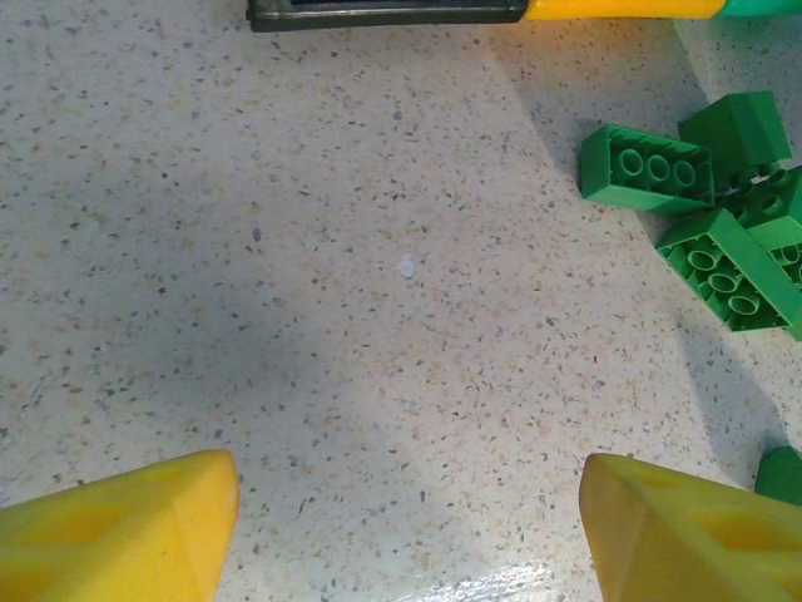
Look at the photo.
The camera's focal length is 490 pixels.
* **lateral move to align with the green brick near <635, 169>:** 11 cm to the right.
* **gripper-frame up/down to the green brick near <635, 169>:** 2 cm up.
* **fingertips to the green brick near <635, 169> along approach axis:** 17 cm.
